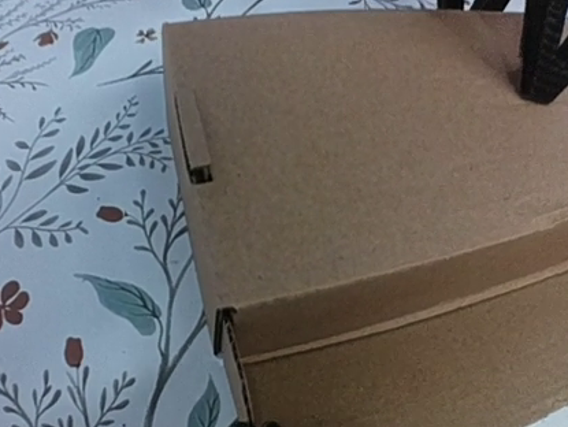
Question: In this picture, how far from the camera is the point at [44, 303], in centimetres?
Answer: 13.6

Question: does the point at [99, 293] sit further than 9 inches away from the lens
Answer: No

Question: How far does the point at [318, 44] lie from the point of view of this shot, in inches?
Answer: 5.3

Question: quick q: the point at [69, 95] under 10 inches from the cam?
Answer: Yes

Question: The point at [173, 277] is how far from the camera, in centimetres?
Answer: 14.7

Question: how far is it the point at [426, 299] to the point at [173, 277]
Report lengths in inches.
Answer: 3.1

